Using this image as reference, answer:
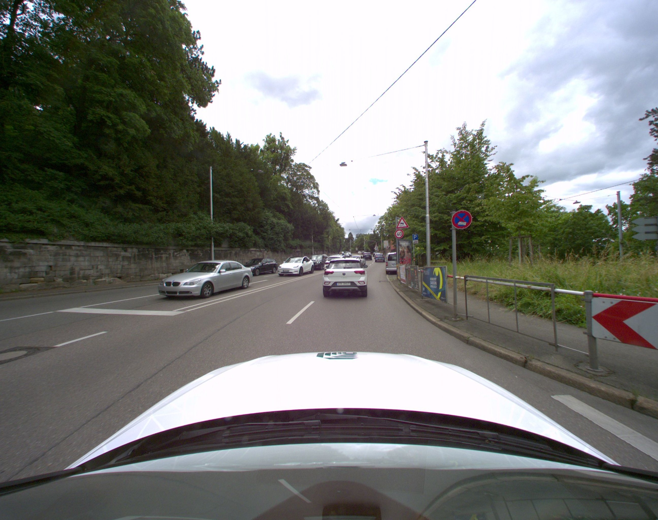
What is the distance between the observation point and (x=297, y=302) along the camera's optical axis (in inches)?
343

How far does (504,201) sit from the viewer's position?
11099 millimetres

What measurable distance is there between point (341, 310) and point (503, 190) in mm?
9625

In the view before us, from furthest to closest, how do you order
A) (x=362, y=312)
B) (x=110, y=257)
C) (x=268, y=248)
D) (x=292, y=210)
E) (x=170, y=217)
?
(x=292, y=210)
(x=268, y=248)
(x=170, y=217)
(x=110, y=257)
(x=362, y=312)

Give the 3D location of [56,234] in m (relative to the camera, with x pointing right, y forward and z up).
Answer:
(-12.69, 11.29, 1.08)

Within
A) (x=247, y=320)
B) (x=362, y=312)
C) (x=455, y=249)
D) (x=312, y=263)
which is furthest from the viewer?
(x=312, y=263)

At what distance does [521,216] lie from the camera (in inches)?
429

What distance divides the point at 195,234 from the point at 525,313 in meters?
19.7

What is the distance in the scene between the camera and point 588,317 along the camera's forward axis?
3116mm

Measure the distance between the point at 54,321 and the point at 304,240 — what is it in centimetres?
3593

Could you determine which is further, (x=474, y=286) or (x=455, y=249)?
(x=455, y=249)

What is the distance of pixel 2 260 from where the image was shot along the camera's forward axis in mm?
9766

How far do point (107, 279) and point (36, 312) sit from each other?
22.9 ft

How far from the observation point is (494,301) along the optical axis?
696 centimetres

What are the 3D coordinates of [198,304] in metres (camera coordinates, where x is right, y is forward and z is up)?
(-4.56, 8.28, -1.54)

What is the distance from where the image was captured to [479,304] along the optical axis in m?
6.84

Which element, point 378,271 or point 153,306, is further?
point 378,271

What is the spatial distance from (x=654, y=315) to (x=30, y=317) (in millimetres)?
12166

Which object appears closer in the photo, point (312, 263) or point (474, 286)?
point (474, 286)

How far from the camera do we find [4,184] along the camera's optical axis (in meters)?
10.9

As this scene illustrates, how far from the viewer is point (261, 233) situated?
2800 cm

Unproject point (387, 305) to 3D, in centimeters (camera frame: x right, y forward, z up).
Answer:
(178, 806, -150)

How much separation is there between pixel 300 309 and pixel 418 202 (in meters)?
17.0
